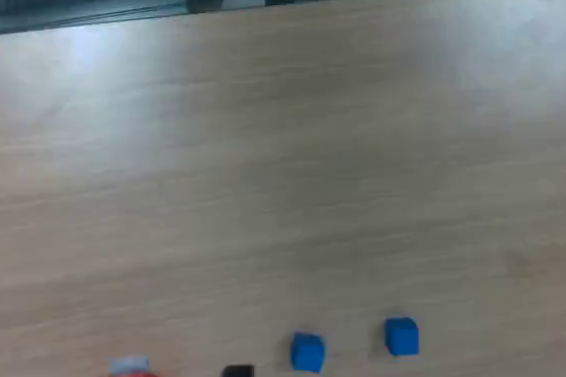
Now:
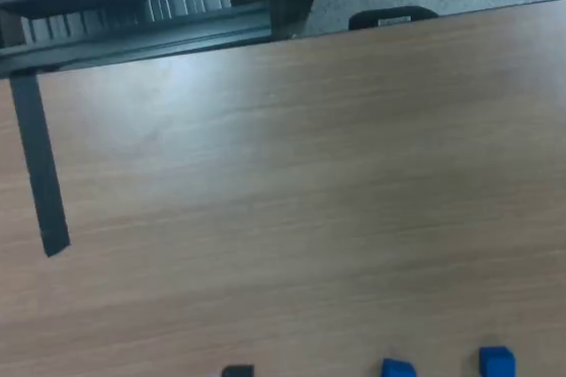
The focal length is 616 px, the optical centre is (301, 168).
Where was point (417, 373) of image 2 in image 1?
[326, 346]
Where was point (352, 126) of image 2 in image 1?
[265, 102]
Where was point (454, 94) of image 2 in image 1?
[364, 73]
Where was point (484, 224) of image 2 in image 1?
[392, 200]
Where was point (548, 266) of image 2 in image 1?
[451, 240]
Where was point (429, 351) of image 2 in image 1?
[339, 324]
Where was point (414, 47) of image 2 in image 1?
[326, 25]
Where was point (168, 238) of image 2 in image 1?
[72, 217]
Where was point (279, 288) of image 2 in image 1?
[191, 266]
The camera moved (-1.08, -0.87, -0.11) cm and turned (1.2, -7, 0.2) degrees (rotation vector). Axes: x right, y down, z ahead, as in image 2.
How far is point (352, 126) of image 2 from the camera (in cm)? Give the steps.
Match in image 1: (265, 102)
Lens distortion: small
Corrected for the turn = (265, 102) rotated by (-1.2, 7, -0.2) degrees = (340, 115)
Disparity in x = 340 - 352 = -12 px
Pixels from centre = 340 - 301 = 39 px
Depth = (focal length * move right - pixels from centre * move ahead) / disparity = (616 * (-1.08) - 39 * (-0.11)) / (-12) = (-665.28 - (-4.29)) / (-12) = -660.99 / (-12) = 55.1 cm
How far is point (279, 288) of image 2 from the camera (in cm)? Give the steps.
Match in image 1: (191, 266)
Lens distortion: small
Corrected for the turn = (191, 266) rotated by (-1.2, 7, -0.2) degrees = (267, 278)
Disparity in x = 267 - 279 = -12 px
Pixels from centre = 267 - 301 = -34 px
Depth = (focal length * move right - pixels from centre * move ahead) / disparity = (616 * (-1.08) - (-34) * (-0.11)) / (-12) = (-665.28 - 3.74) / (-12) = -669.02 / (-12) = 55.8 cm
